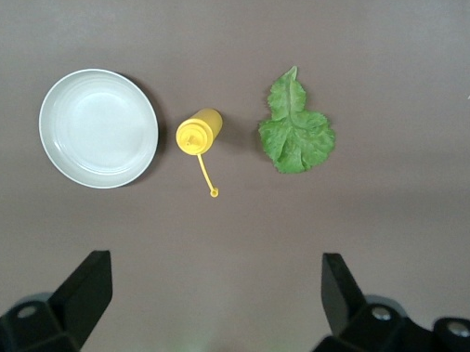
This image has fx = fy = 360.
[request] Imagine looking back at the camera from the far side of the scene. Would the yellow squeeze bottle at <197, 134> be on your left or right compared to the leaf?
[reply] Right
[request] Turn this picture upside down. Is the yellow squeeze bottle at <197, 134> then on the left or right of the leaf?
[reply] Right
